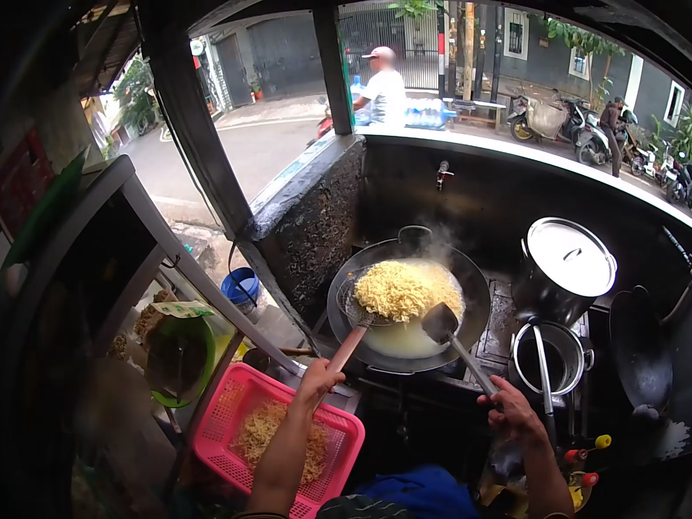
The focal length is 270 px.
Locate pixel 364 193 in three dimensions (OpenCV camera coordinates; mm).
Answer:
(66, -246, 971)

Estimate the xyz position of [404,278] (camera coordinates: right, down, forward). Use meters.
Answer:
(0.174, 0.056, 0.776)

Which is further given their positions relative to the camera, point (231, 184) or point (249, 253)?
point (249, 253)

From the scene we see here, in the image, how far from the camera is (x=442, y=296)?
0.77m

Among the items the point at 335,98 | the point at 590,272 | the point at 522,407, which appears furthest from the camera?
the point at 335,98

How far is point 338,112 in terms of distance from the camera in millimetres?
832

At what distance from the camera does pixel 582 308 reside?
1.897 feet

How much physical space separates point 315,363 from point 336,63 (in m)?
0.87

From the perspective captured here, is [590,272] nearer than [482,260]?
Yes

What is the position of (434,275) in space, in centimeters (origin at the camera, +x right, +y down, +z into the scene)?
(28.3, 5.2, 82.5)

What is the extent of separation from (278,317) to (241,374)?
1249 mm

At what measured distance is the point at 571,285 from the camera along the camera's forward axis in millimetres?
530

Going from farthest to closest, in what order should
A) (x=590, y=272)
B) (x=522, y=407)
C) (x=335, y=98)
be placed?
1. (x=335, y=98)
2. (x=590, y=272)
3. (x=522, y=407)

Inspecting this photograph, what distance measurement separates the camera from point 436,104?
1.85 m

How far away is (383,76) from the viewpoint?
6.017 ft

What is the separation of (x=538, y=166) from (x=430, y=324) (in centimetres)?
77.1

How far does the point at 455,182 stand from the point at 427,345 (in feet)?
1.83

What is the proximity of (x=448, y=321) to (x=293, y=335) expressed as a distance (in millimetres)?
1244

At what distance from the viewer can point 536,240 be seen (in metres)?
0.63

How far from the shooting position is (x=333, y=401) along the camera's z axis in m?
0.66

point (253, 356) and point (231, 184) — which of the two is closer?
point (231, 184)

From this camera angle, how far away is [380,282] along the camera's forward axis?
79.4cm

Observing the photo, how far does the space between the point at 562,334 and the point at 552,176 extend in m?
0.66
